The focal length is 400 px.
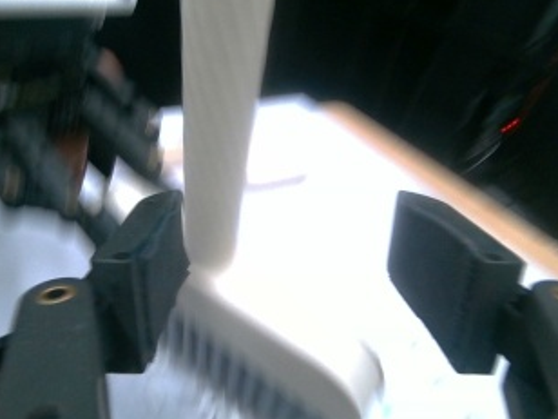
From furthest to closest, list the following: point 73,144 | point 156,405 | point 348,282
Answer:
point 348,282 → point 156,405 → point 73,144

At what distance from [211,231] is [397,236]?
0.202 feet

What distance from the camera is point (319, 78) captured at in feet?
4.71

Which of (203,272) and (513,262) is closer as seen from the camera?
(513,262)

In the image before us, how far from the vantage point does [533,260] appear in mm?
476

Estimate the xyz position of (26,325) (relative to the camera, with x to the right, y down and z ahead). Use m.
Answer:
(-0.039, 0.018, 0.058)

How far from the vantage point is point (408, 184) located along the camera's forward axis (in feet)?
1.77

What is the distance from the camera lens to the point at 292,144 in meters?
0.57

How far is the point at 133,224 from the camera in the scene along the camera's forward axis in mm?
82

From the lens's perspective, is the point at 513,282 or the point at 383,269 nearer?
the point at 513,282

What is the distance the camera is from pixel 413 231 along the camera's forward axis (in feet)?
0.31

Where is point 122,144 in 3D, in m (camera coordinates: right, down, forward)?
(-0.077, -0.032, 0.188)

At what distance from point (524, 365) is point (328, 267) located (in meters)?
0.31

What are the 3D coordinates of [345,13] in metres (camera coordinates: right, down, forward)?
(0.219, -0.653, 1.321)

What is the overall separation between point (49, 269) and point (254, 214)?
0.657 feet

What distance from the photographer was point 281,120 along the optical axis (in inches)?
24.71

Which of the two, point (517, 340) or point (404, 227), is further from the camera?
point (404, 227)

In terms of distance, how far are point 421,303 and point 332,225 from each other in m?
0.34

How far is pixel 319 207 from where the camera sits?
1.494 feet

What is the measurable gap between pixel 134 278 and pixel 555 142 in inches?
77.37

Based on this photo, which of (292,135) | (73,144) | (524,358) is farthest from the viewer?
(292,135)

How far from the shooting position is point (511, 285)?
7.4 centimetres
